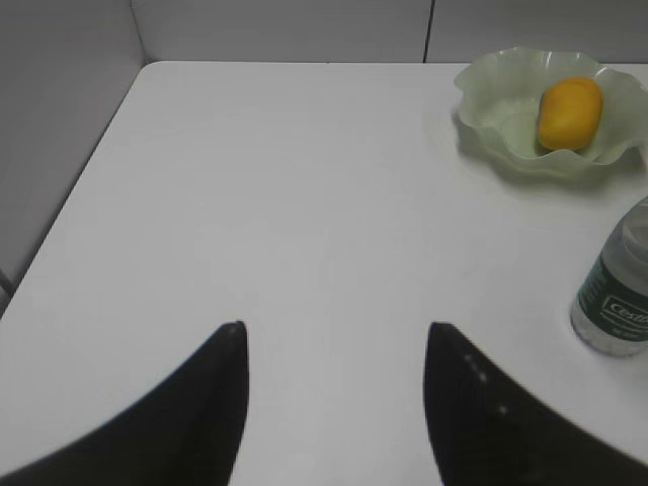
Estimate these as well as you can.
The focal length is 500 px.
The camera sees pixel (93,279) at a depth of 0.442 metres.
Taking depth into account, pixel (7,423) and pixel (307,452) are 0.215 metres apart.
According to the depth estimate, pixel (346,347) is 0.392 metres from the camera.
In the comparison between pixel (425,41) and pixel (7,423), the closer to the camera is pixel (7,423).
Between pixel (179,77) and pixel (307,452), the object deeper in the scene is pixel (179,77).
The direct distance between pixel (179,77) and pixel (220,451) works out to 0.650 metres.
